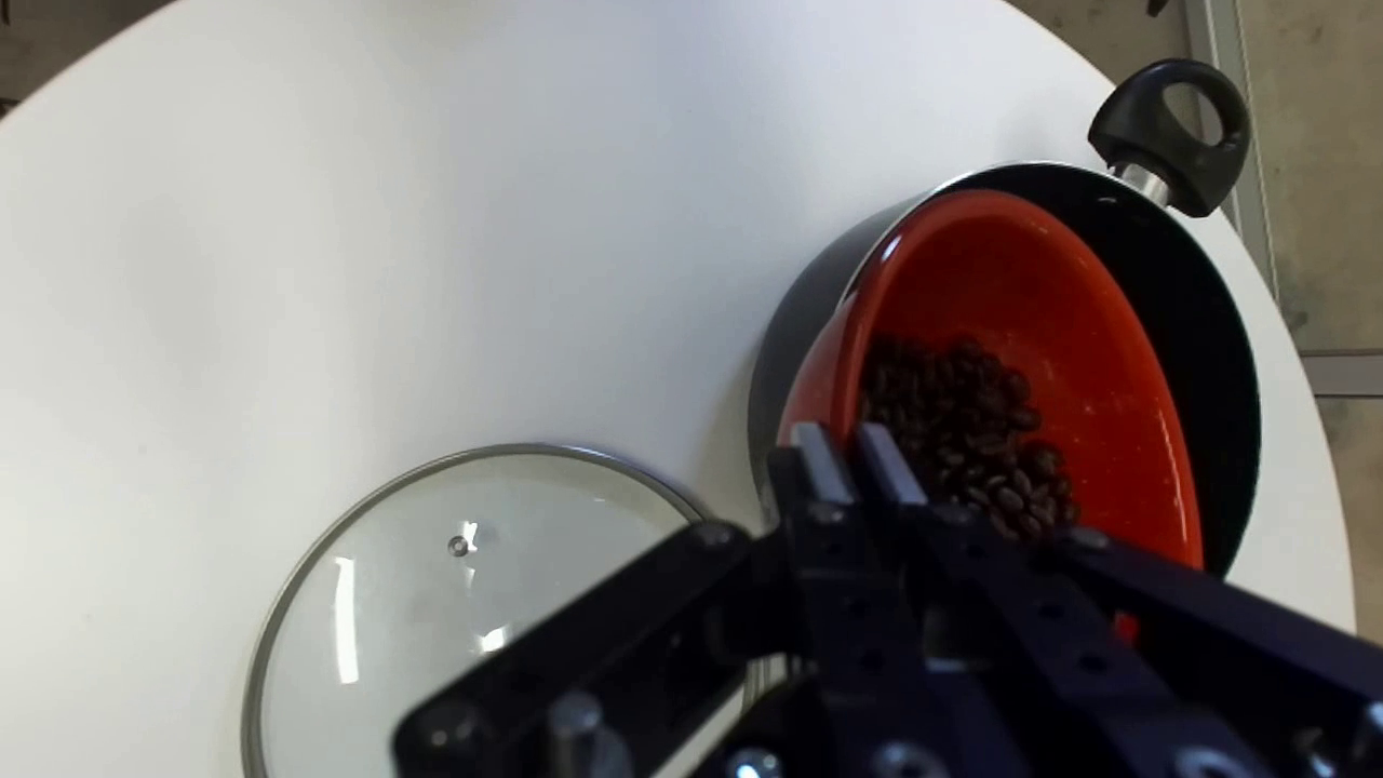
<question>From the viewpoint of someone facing the lens, which side is the pot handle on when compared to the lid, left or right?</question>
<answer>Left</answer>
<question>To group a napkin with the pot handle, which side of the photo, left or right, should it be placed on?</question>
<answer>Right</answer>
<question>Which side should I shove the red bowl @ x=981, y=271 from, right or left, so it slides out of the frame across the more distant side edge?</question>
<answer>Right</answer>
